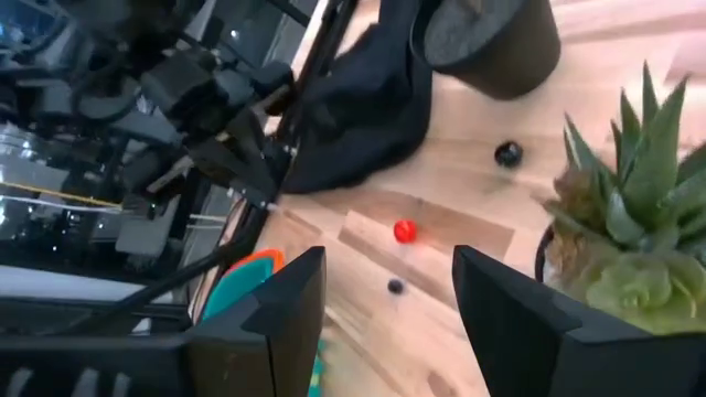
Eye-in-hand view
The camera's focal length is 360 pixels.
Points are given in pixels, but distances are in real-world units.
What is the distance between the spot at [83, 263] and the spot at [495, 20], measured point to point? 401.6 centimetres
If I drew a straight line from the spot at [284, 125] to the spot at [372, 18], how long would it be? 25.2 centimetres
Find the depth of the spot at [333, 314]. 44.3 centimetres
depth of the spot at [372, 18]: 60.8 centimetres
